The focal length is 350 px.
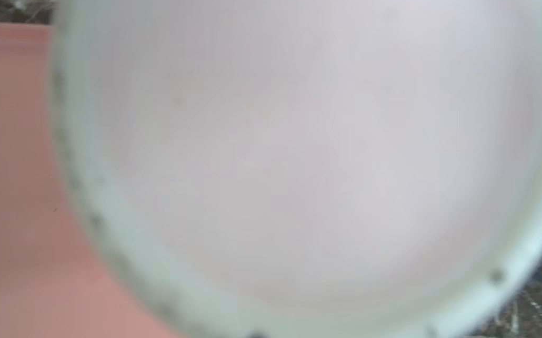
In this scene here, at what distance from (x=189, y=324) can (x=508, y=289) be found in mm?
44

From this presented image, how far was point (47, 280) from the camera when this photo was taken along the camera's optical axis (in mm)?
222

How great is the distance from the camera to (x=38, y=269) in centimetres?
22.3

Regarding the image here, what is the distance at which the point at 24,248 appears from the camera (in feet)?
0.736

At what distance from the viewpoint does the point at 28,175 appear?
23.6cm

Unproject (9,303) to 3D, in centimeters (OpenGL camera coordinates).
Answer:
(-14.1, -6.6, -21.5)

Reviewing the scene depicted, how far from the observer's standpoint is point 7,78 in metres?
0.251

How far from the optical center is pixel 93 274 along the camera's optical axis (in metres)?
0.228

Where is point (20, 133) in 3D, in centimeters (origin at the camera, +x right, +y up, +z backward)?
(-16.1, 2.3, -24.2)

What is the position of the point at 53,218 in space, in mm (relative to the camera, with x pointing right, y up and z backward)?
(-131, -26, -232)

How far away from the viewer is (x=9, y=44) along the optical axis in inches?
10.13

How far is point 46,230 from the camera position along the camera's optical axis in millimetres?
229

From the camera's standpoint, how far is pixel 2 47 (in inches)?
10.08
